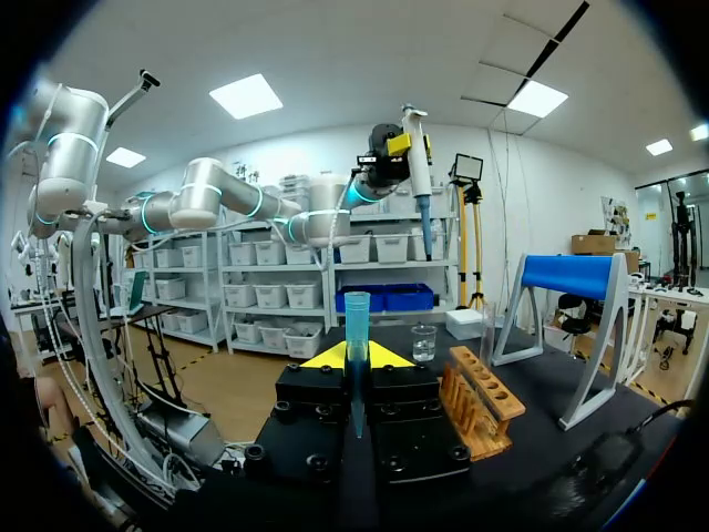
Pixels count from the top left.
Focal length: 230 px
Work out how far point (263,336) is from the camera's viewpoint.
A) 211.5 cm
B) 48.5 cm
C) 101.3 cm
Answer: A) 211.5 cm
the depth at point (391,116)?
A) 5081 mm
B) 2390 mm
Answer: B) 2390 mm
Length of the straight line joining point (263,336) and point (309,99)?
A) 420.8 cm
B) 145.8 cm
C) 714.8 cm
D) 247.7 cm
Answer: D) 247.7 cm
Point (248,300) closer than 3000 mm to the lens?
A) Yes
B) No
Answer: A) Yes
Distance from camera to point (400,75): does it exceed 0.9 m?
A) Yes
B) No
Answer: A) Yes
